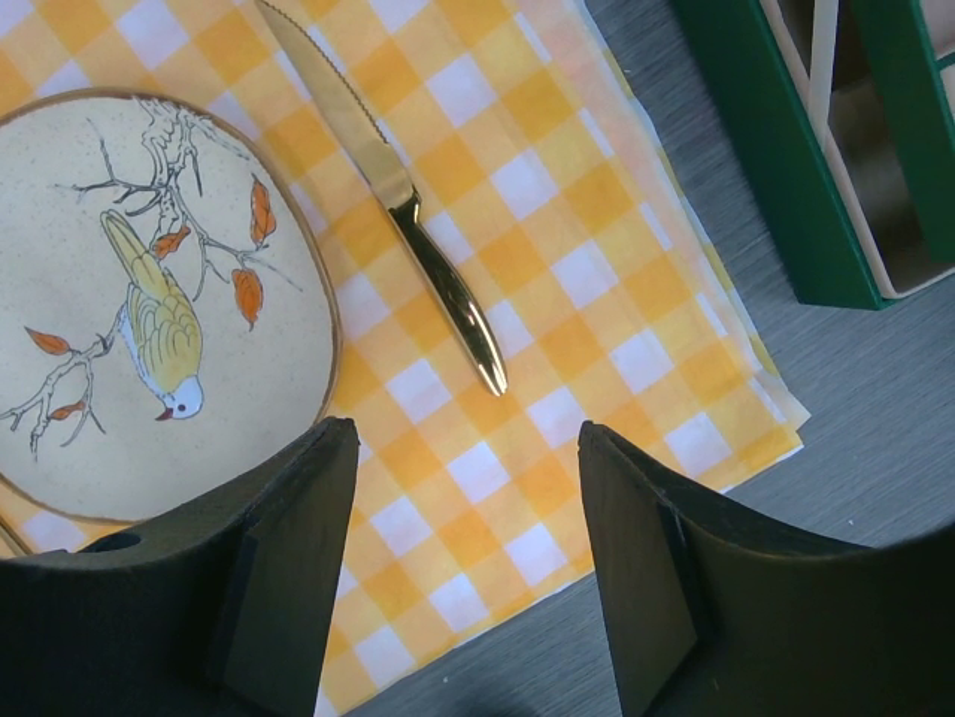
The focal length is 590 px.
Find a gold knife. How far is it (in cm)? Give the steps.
Location: (349, 120)
Edges: (377, 198), (411, 178)
Apparent size = √((411 - 377)² + (198 - 178)²) = 39 px
True size ≈ 1.9 cm
Distance = focal length · true size / apparent size = 590 · 1.9 / 39 = 28.7 cm
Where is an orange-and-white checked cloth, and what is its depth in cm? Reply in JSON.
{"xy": [555, 205], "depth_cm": 28.2}
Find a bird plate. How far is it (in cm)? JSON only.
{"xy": [170, 314], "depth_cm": 28.1}
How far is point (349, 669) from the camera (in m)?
0.32
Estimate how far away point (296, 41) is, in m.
0.27
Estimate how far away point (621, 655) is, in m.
0.11
